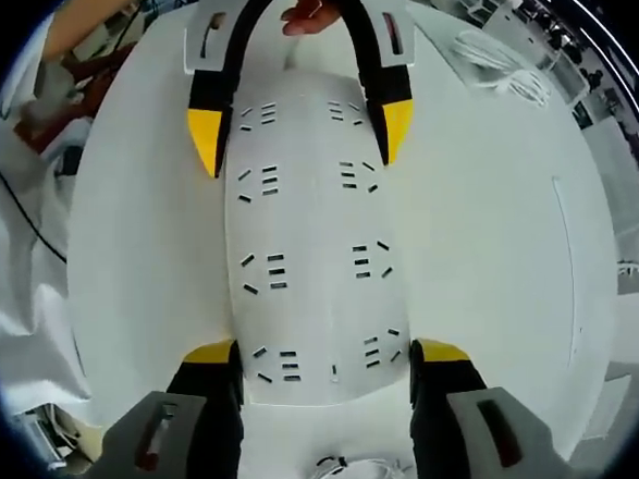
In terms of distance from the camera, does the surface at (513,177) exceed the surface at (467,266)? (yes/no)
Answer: yes
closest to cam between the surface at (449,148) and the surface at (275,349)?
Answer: surface at (275,349)
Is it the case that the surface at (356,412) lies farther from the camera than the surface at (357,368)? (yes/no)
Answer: yes
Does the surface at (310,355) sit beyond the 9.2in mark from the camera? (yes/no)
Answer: no
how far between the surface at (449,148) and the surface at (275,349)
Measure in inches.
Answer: 7.7
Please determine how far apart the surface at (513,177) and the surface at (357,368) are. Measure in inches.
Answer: 9.2
